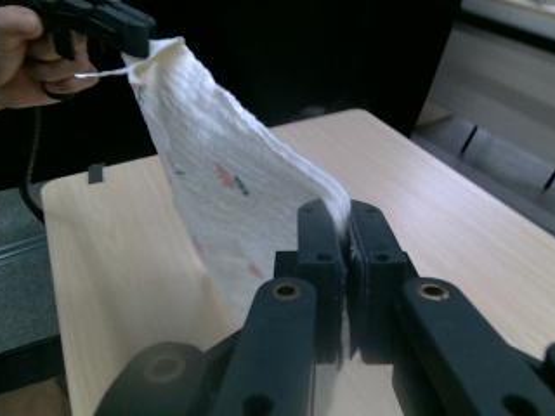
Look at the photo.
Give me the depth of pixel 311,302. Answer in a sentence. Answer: Measured from the camera, pixel 311,302 is 0.065 m away.
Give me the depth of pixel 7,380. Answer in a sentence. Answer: Measured from the camera, pixel 7,380 is 0.501 m away.
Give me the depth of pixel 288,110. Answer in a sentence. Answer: Measured from the camera, pixel 288,110 is 1.209 m away.
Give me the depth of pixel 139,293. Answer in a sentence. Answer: Measured from the camera, pixel 139,293 is 0.424 m away.
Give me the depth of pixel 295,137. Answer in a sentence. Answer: Measured from the camera, pixel 295,137 is 0.693 m away.
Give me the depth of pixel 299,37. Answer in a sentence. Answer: Measured from the camera, pixel 299,37 is 1.092 m away.
